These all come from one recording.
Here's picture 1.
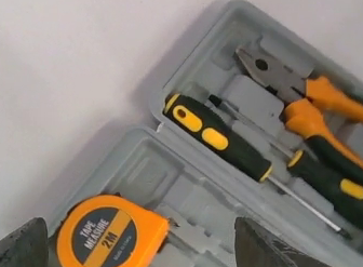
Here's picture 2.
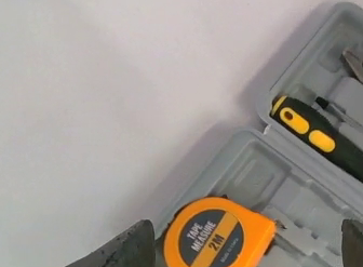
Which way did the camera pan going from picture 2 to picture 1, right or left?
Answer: right
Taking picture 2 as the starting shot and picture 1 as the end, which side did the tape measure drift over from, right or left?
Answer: right
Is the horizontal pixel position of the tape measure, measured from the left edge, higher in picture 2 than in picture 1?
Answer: yes
